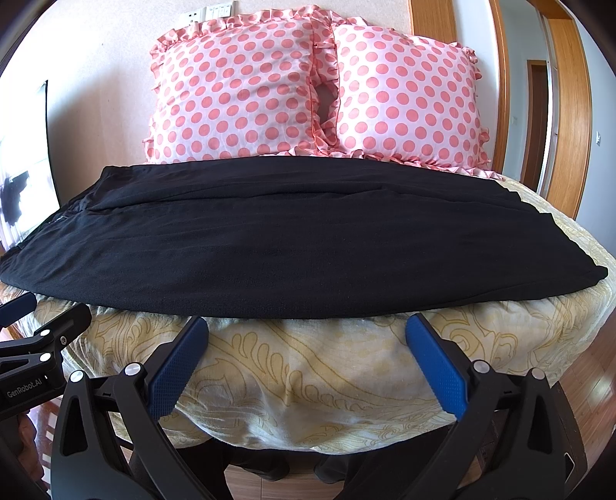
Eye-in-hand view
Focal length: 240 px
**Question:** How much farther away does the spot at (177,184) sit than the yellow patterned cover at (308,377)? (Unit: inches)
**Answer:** 7.6 inches

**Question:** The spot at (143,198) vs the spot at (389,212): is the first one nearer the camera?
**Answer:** no

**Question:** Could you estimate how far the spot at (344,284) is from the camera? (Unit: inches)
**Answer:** 5.2 inches

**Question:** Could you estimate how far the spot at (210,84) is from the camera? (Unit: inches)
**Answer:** 16.4 inches

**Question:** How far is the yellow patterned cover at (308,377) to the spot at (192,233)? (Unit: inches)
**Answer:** 6.3 inches

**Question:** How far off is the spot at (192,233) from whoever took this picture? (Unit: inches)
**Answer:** 7.6 inches

